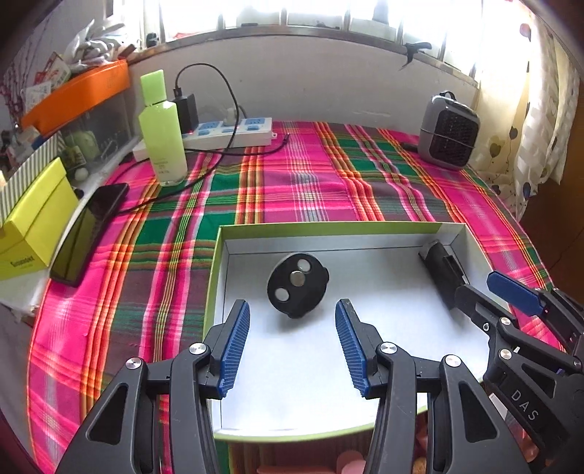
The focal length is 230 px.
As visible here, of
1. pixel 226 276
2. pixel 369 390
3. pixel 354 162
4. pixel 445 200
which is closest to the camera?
pixel 369 390

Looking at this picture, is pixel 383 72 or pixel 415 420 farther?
pixel 383 72

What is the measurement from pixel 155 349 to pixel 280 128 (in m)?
0.394

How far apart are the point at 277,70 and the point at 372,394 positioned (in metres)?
0.550

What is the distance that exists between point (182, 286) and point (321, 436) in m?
0.153

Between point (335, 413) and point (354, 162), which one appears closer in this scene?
point (335, 413)

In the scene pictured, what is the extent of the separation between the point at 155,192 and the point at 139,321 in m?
0.178

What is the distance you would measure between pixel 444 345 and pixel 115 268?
31.2 centimetres

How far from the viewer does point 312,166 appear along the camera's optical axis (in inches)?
11.51

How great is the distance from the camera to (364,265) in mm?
189

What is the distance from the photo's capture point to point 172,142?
0.736 ft

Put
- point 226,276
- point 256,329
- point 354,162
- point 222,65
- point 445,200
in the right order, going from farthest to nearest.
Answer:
point 222,65, point 354,162, point 445,200, point 226,276, point 256,329

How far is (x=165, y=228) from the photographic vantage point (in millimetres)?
211

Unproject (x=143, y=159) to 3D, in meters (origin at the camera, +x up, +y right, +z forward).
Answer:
(0.157, -0.265, 0.315)

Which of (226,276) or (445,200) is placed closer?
(226,276)

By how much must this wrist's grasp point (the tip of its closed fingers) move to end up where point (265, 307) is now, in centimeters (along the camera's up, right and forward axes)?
(-1.0, -1.9, 3.2)

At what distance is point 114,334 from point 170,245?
0.337 ft

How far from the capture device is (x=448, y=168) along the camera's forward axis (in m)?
0.338

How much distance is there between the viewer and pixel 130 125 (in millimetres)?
395

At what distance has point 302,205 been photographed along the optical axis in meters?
0.237

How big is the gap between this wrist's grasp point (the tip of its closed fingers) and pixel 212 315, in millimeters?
50

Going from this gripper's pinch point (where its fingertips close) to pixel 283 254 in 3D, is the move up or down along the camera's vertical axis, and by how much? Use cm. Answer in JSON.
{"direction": "up", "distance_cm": 2.9}

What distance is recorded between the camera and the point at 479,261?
0.164 metres

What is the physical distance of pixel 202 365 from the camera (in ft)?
0.232

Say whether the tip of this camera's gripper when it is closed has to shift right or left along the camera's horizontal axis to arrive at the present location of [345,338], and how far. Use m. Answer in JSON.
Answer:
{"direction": "right", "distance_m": 0.024}

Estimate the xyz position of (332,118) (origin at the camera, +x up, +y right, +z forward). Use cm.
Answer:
(31.6, 9.9, 48.0)

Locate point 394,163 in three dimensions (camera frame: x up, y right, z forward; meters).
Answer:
(0.137, 0.165, 0.319)
